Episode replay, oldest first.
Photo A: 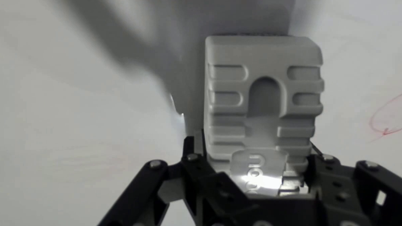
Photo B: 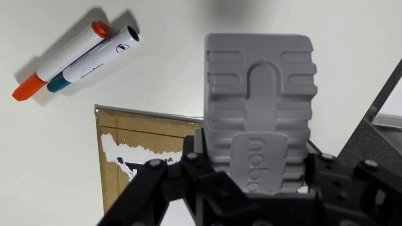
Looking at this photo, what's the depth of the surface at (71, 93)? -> It's 0.275 m away.
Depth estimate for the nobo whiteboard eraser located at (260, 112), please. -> 0.124 m, roughly.
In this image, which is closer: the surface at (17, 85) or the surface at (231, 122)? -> The surface at (231, 122) is nearer.
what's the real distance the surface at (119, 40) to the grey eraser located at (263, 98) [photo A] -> My estimate is 0.089 m.
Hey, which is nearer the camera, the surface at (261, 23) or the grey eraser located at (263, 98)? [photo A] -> The grey eraser located at (263, 98), by the look of it.
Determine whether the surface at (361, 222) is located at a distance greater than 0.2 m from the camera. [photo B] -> nope
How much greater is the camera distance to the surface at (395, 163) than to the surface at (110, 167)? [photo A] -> by 0.065 m
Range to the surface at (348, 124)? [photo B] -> I'd estimate 0.298 m.
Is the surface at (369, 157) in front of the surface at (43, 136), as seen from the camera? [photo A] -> nope
